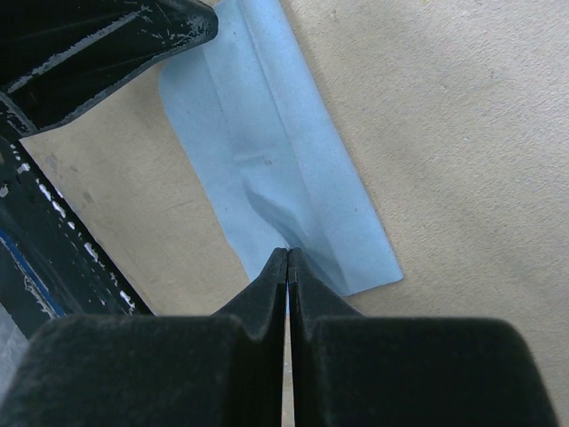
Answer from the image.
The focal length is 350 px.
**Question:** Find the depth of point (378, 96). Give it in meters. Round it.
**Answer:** About 0.14 m.

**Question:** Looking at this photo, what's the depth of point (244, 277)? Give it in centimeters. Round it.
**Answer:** About 18 cm.

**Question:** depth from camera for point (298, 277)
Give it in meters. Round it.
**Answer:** About 0.11 m.

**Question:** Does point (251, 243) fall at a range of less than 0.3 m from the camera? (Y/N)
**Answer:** Y.

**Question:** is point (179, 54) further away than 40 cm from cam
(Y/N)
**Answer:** N.

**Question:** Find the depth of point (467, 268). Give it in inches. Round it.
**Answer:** About 5 in.

